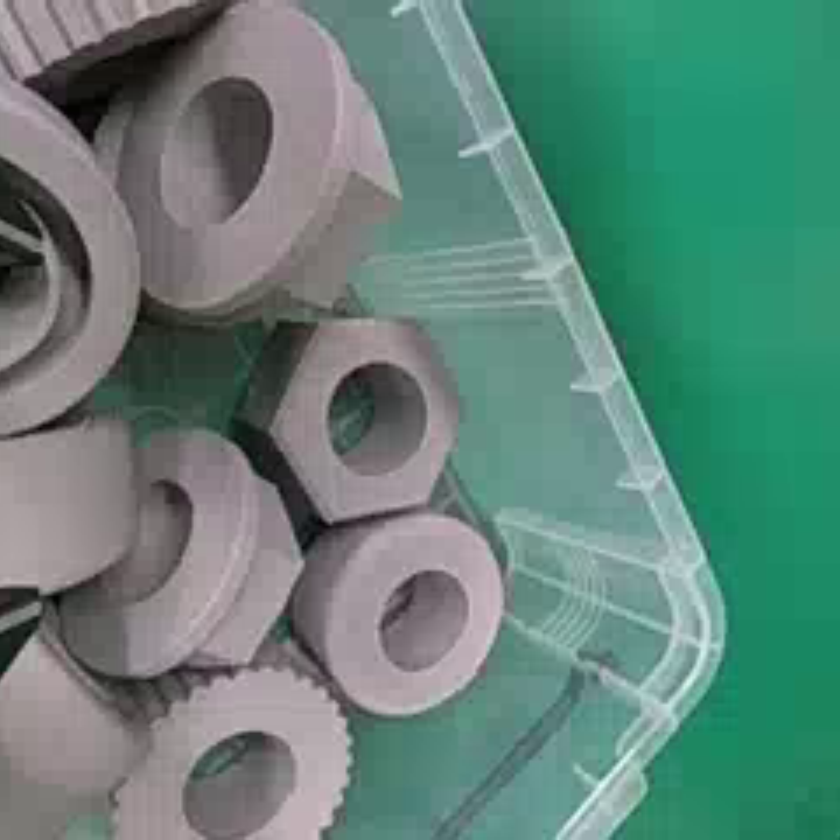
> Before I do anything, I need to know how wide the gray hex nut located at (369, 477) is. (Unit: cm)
approximately 9.7 centimeters
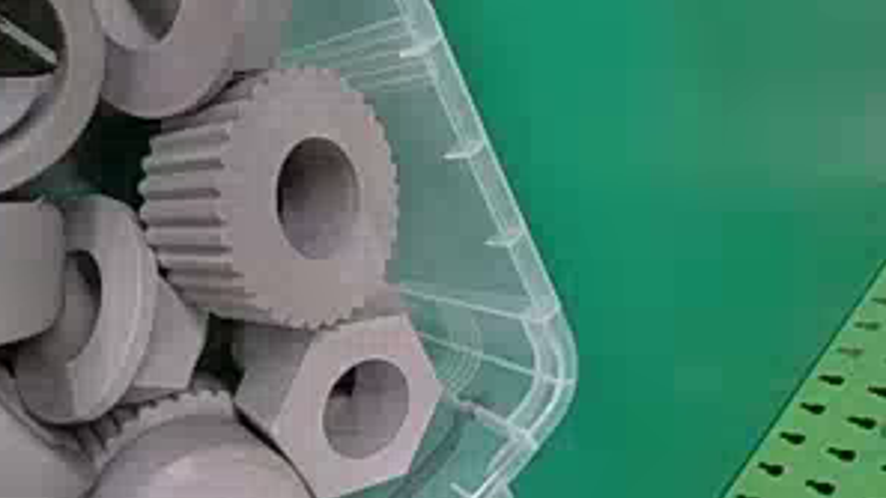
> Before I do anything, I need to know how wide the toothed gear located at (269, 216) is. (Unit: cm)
approximately 10.8 centimeters
